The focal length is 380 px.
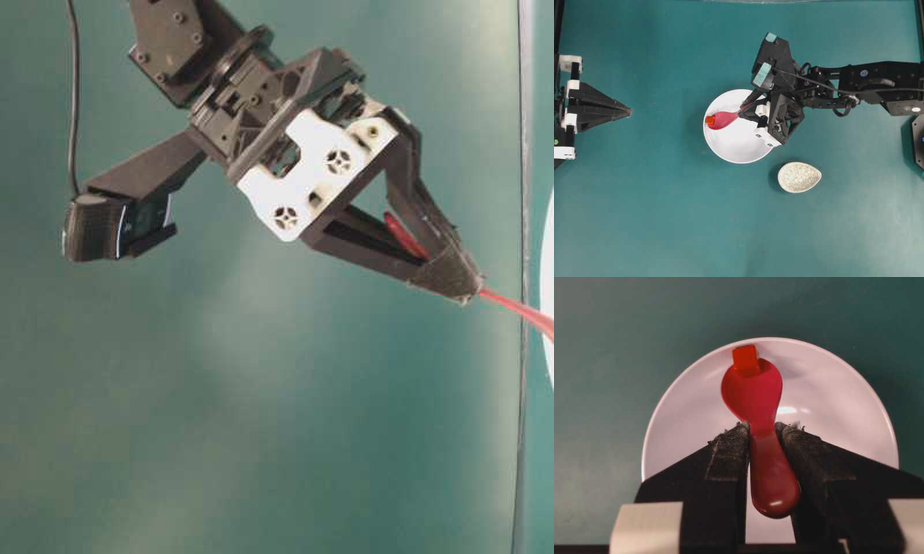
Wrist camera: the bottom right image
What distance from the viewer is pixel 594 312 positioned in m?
0.371

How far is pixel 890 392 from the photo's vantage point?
28.2 cm

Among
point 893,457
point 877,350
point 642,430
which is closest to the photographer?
point 893,457

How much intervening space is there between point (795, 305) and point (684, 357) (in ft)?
0.347

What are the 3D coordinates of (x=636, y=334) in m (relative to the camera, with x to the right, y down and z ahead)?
(-0.094, -0.081, 0.352)

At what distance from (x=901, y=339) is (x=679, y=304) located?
19.4 centimetres

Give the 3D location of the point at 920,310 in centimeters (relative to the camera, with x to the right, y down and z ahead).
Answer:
(14.2, -8.6, 29.0)

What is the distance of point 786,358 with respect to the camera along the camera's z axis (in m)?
0.258

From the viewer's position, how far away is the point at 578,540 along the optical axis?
32.0 centimetres

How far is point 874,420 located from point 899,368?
0.268ft

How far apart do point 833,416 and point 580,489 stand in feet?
0.739

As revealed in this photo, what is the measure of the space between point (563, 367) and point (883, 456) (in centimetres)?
30.3

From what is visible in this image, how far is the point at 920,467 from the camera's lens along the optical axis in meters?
0.265

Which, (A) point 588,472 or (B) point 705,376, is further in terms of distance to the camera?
(A) point 588,472

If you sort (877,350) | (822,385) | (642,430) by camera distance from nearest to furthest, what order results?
1. (822,385)
2. (877,350)
3. (642,430)

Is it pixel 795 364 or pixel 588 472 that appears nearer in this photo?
pixel 795 364

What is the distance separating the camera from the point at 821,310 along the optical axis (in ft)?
1.019

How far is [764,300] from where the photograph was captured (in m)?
0.326

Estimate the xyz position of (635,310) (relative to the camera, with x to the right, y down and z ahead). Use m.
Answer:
(-0.097, -0.106, 0.359)

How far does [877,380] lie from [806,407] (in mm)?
61

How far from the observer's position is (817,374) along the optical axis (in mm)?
254

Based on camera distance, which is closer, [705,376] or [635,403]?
[705,376]

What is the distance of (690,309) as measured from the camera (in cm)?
34.4
